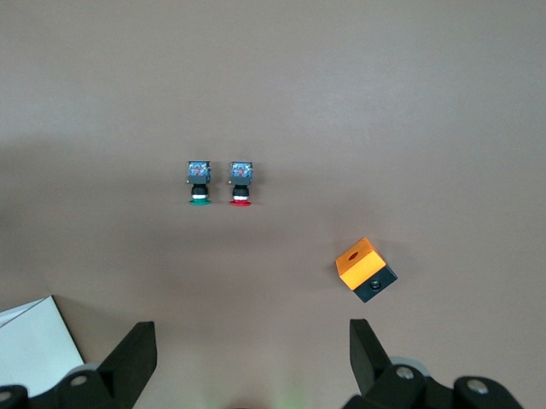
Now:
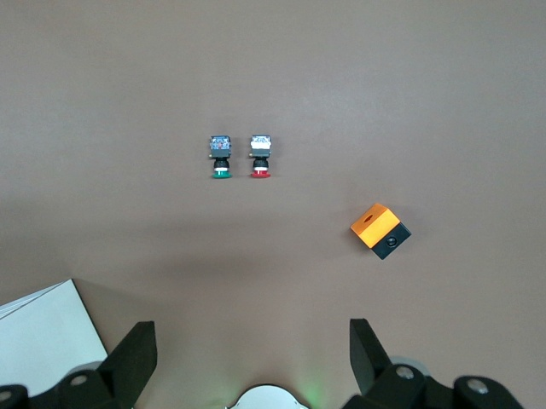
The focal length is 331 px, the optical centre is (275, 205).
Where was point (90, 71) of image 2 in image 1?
[63, 86]
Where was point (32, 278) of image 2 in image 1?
[14, 292]
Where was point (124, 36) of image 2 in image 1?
[98, 50]
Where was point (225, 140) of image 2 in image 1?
[203, 166]
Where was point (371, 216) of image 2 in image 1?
[356, 254]
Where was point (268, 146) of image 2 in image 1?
[249, 174]
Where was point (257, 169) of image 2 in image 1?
[236, 199]
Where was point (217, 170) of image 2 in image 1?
[195, 198]
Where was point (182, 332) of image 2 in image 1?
[161, 353]
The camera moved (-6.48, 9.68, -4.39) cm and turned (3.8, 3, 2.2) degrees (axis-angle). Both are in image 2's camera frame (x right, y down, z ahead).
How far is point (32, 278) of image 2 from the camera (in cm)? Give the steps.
Match in image 1: (14, 292)
Lens distortion: small
With the camera's turn undone = (14, 292) rotated by (-3.8, -3, -2.2) degrees = (-17, 332)
Disparity in y = 332 - 278 = 54 px
Pixels from centre = 332 - 205 = 127 px
Depth = (focal length × move down - pixels from centre × move ahead) / disparity = (331 × 9.68 - 127 × (-4.39)) / 54 = (3204.08 - (-557.53)) / 54 = 3761.61 / 54 = 69.7 cm
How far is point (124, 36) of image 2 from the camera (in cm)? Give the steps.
Match in image 1: (98, 50)
Lens distortion: small
With the camera's turn undone = (98, 50) rotated by (-3.8, -3, -2.2) degrees = (75, 79)
Disparity in x = 75 - 124 = -49 px
Pixels from centre = 75 - 275 = -200 px
Depth = (focal length × move right - pixels from centre × move ahead) / disparity = (331 × (-6.48) - (-200) × (-4.39)) / (-49) = (-2144.88 - 878) / (-49) = -3022.88 / (-49) = 61.7 cm
